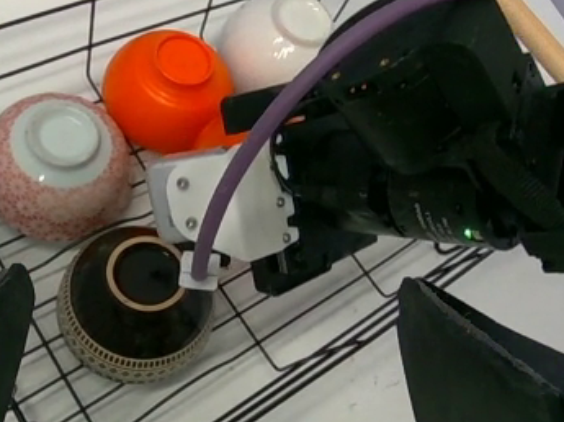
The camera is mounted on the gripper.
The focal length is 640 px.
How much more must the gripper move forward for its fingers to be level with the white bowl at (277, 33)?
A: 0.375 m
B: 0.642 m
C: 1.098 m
A
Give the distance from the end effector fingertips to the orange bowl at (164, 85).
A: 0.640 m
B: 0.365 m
B
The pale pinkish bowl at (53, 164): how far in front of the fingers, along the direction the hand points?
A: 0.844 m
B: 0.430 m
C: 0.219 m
C
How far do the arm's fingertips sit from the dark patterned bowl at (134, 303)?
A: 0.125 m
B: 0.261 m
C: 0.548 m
B
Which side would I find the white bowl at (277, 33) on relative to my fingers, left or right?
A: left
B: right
B
